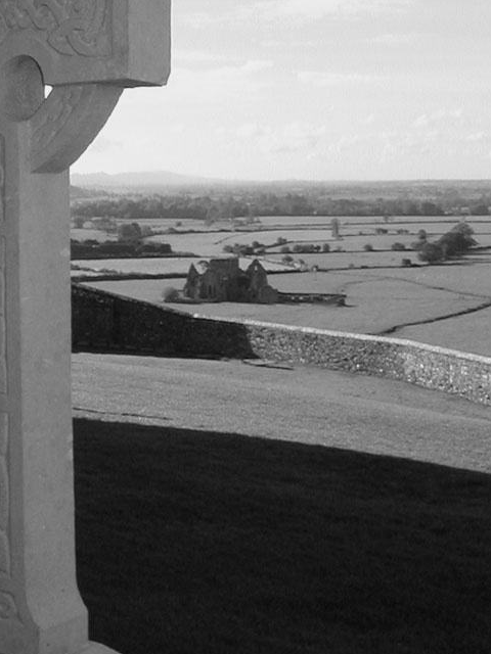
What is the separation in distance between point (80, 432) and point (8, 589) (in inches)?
351

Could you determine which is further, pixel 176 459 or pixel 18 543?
pixel 176 459

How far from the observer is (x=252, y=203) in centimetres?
6655

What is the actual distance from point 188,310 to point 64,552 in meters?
25.4

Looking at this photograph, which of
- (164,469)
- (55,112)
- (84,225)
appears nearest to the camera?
(55,112)

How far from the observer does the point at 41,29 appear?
3362mm

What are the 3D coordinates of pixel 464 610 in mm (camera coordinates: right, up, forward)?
(1293, -1674, 7604)

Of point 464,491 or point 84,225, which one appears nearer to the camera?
point 464,491

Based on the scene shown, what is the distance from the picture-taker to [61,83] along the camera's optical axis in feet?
11.0

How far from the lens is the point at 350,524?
962cm

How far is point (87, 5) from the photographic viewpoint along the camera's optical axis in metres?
3.27

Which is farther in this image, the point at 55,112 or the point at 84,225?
the point at 84,225

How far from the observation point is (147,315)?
28.0m

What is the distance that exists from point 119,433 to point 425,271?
36640mm

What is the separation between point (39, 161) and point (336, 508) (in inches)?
280

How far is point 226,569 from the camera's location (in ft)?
26.4

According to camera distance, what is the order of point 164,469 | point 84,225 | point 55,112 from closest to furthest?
point 55,112
point 164,469
point 84,225

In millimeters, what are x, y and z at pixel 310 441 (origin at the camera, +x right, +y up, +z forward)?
(706, -1254, 13895)

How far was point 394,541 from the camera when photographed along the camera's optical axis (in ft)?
30.0

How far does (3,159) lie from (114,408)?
11965 millimetres

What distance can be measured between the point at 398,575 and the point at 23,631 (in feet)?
16.5

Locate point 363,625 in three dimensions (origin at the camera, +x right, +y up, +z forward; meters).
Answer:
(0.66, -1.68, 7.21)

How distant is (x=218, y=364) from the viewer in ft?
81.3
